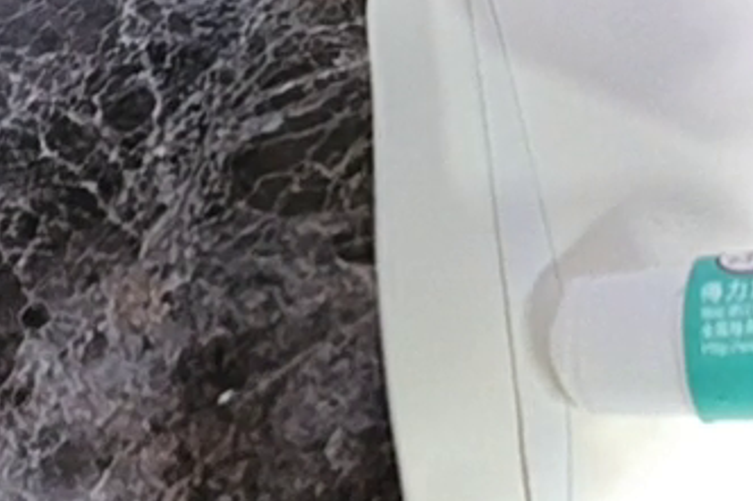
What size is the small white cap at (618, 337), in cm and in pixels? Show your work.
Physical size ≈ 1.9 cm
Opposite edges: (614, 275), (623, 411)
Size in pixels = √((623 − 614)² + (411 − 275)²) = 136 px
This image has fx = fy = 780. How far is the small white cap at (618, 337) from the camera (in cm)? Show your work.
Distance from the camera = focal length × physical size ÷ size in pixels = 780 × 1.9 ÷ 136 = 10.9 cm
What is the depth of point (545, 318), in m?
0.12
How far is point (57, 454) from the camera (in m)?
0.09
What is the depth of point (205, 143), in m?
0.11
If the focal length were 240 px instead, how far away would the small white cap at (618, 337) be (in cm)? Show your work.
Distance from the camera = focal length × physical size ÷ size in pixels = 240 × 1.9 ÷ 136 = 3.4 cm
